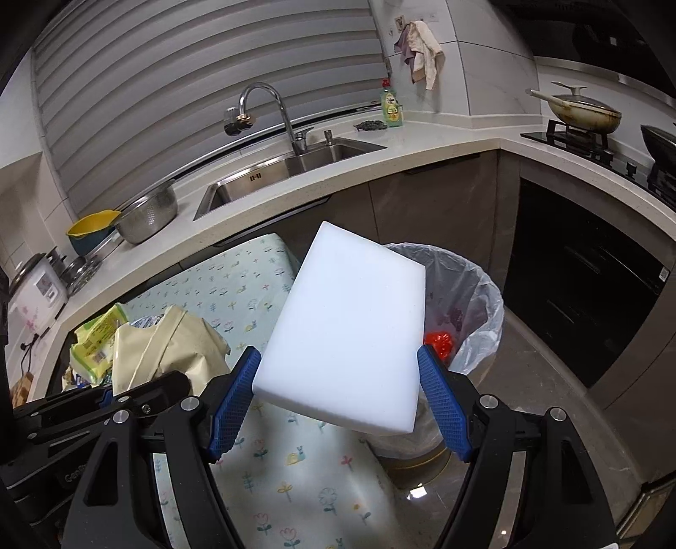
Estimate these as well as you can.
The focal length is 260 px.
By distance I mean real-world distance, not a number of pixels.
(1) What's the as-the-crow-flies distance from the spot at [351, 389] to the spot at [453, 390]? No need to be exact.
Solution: 4 centimeters
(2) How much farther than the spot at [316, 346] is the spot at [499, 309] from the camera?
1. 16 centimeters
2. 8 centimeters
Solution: 1
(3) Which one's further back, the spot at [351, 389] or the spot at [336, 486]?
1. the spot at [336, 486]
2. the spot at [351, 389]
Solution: 1
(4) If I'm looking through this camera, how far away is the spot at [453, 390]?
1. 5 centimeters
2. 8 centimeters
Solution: 2
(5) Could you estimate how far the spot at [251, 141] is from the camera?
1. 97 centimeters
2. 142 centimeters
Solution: 1
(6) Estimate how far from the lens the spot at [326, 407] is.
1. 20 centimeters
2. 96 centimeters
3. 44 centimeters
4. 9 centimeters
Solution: 4
